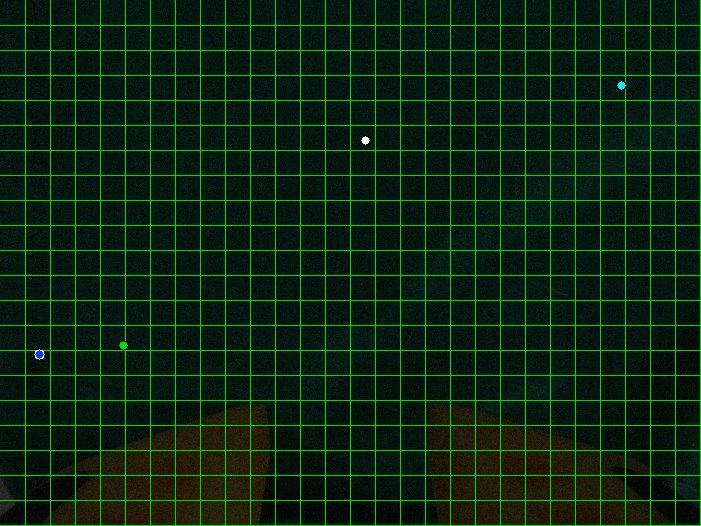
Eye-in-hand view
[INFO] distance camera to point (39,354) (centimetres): 11
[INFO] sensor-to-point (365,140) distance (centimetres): 10
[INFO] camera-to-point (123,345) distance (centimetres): 11
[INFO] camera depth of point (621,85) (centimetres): 9
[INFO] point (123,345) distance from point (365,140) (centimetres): 8
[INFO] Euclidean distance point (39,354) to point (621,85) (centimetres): 15
